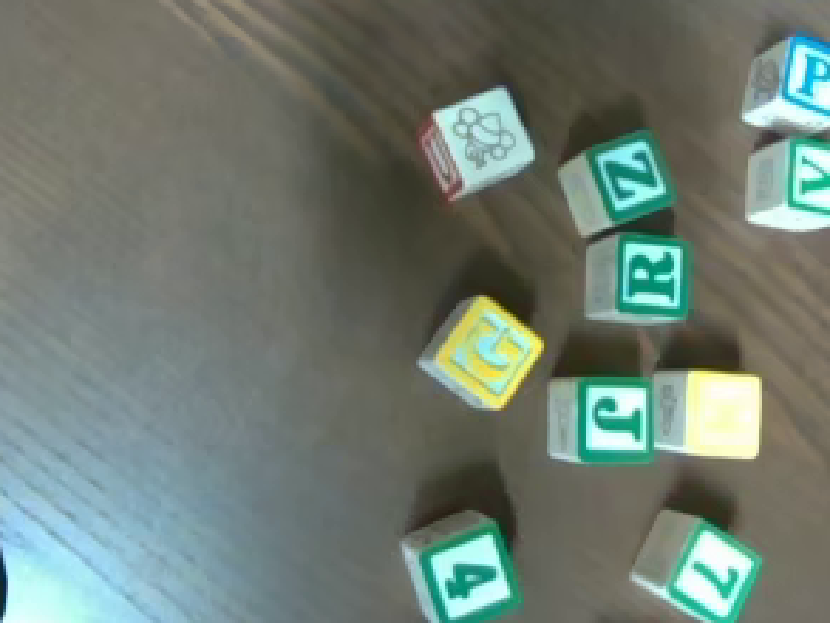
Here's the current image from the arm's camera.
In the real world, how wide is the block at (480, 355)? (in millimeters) Close to 34 millimeters.
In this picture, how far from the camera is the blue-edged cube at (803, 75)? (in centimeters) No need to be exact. It's about 37 centimeters away.
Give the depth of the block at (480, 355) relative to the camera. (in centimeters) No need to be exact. 32 centimeters.
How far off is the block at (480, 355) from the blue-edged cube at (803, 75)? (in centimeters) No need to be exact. ~18 centimeters
